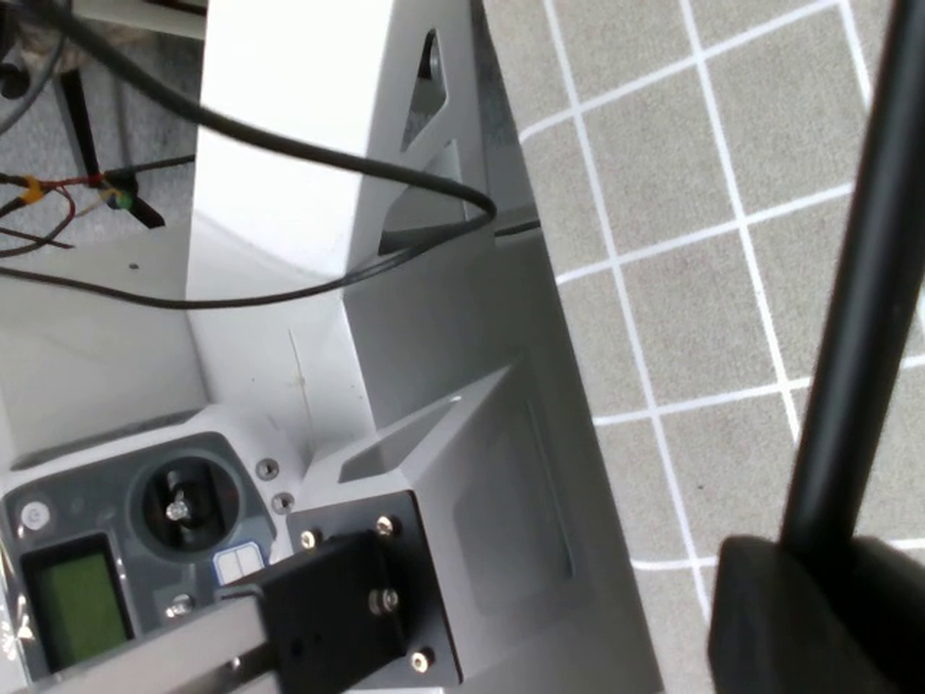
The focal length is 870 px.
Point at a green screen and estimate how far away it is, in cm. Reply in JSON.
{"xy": [78, 599], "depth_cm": 42.0}
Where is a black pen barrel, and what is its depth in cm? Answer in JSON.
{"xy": [865, 317], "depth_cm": 8.9}
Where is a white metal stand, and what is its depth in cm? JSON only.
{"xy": [390, 333], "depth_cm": 47.2}
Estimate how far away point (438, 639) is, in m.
0.302
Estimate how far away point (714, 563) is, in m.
0.255
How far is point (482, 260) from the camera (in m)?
0.529
